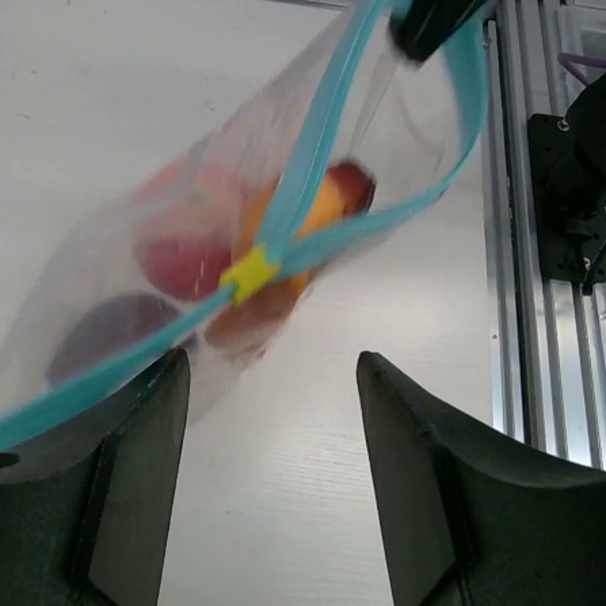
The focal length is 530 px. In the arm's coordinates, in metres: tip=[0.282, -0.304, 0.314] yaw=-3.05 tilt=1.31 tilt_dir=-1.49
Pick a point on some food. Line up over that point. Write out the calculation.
Food: at (124, 320)
Where the gripper would land: (260, 484)
Offset right in the image ~ -0.124 m
Offset up in the image ~ 0.135 m
Image right, in the arm's axes = (cos(yaw), sin(yaw)) = (cos(-3.05), sin(-3.05)) = (-0.996, -0.091)
Image up, in the arm's axes = (-sin(yaw), cos(yaw)) = (0.091, -0.996)
Move = offset right * image right + offset up * image up = -0.124 * (-0.996, -0.091) + 0.135 * (0.091, -0.996) = (0.136, -0.123) m
Target = tip + move = (0.282, -0.304) + (0.136, -0.123) = (0.418, -0.427) m
Length of the move = sqrt(0.136**2 + (-0.123)**2) = 0.183 m
Already lined up (within 0.02 m)? 0.183 >= 0.02, so no
